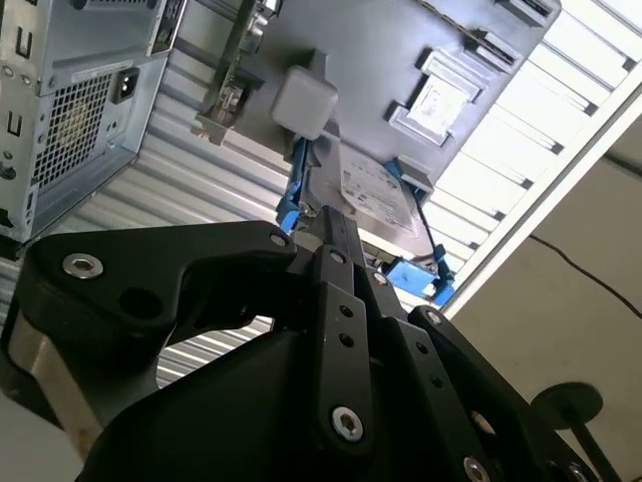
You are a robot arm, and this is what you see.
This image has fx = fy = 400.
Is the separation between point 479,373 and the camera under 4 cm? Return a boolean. false
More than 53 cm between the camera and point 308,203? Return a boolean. false
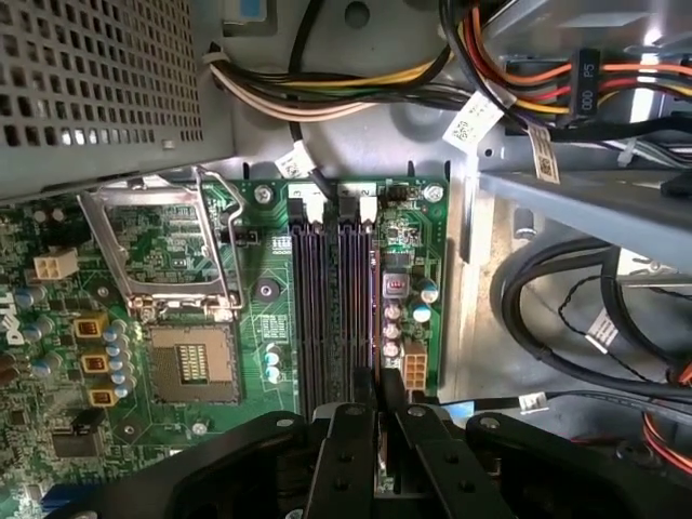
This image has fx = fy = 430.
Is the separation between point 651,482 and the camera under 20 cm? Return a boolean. true
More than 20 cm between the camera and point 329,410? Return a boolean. false
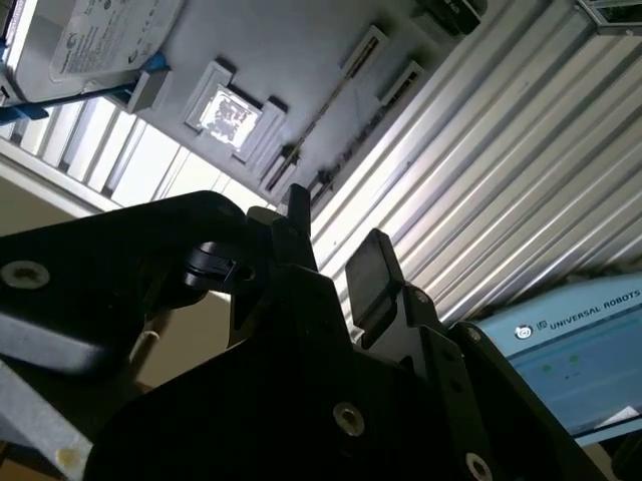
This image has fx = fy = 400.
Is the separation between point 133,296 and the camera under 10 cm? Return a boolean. true
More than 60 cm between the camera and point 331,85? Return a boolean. false
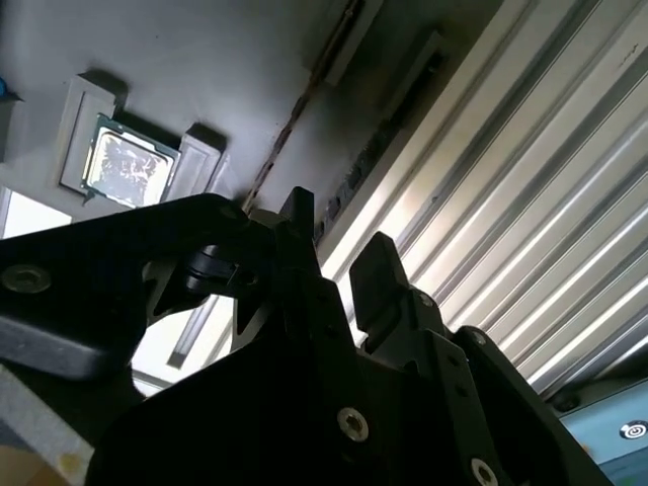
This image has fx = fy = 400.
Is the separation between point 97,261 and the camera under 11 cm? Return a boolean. true
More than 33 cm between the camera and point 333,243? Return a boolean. false
